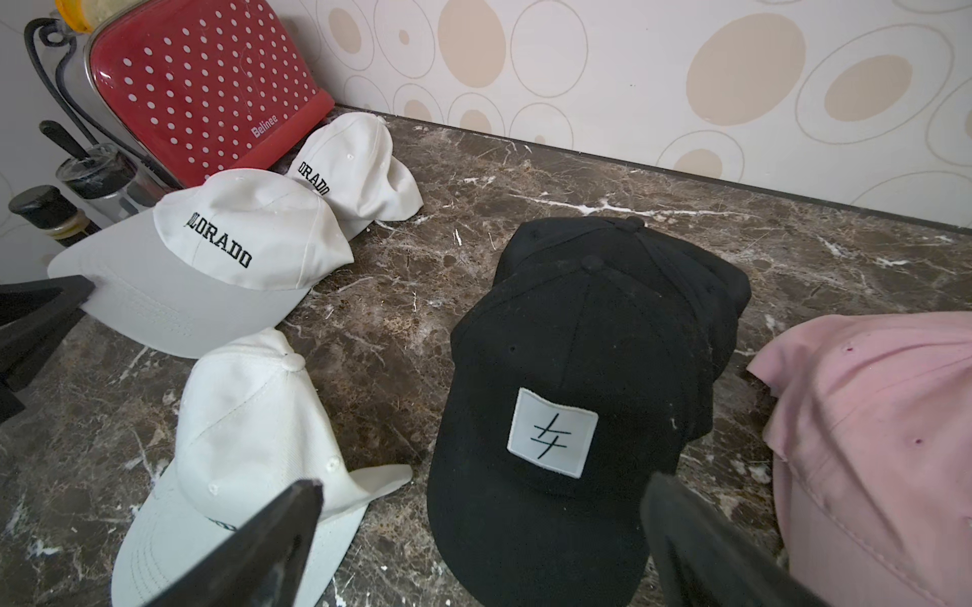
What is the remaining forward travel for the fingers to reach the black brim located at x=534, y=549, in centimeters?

7.0 cm along the approach axis.

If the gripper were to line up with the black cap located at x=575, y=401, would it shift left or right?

Hmm, right.

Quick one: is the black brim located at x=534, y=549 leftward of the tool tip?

no

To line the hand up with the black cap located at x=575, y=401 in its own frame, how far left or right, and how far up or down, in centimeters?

The gripper should go 5.2 cm right and 5.1 cm down.

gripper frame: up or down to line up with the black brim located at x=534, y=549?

Move down.

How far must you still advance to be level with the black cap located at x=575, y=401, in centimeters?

Around 9.3 cm forward.

